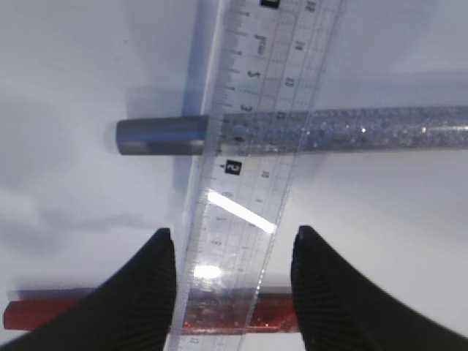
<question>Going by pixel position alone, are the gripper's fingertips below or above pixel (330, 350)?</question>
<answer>above</answer>
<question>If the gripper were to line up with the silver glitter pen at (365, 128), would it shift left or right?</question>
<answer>right</answer>
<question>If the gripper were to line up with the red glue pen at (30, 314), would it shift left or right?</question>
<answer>left</answer>
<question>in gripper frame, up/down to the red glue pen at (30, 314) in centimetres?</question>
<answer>down 4.7cm</answer>
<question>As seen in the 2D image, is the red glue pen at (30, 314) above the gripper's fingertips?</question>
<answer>no</answer>
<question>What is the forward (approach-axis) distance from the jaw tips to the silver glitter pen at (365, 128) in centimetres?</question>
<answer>about 0.6cm</answer>
